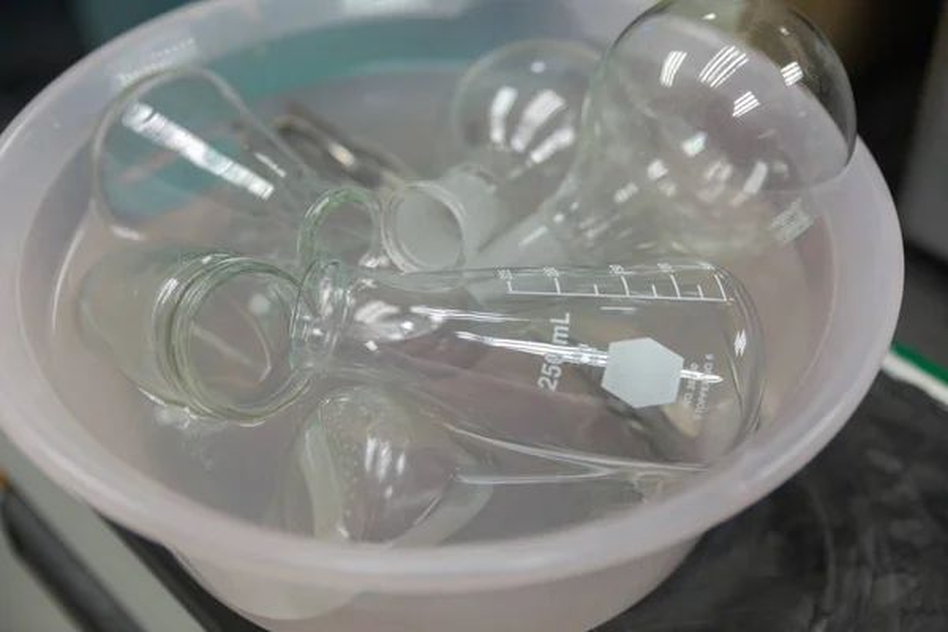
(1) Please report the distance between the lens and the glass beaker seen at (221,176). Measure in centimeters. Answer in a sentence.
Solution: The glass beaker seen at (221,176) has a depth from the camera of 52.3 centimeters.
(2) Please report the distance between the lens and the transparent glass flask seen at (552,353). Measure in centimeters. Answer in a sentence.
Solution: The transparent glass flask seen at (552,353) has a depth from the camera of 42.7 centimeters.
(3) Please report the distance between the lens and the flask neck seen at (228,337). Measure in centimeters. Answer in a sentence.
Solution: The flask neck seen at (228,337) has a depth from the camera of 47.6 centimeters.
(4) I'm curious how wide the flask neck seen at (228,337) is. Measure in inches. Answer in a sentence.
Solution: The flask neck seen at (228,337) is roughly 2.0 inches across.
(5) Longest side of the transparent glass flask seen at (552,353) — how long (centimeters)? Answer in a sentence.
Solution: The actual length of the transparent glass flask seen at (552,353) is close to 13.1 centimeters.
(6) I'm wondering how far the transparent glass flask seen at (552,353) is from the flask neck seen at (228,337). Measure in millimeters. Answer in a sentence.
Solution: Measured point to point, the flask neck seen at (228,337) and the transparent glass flask seen at (552,353) are 109 millimeters apart.
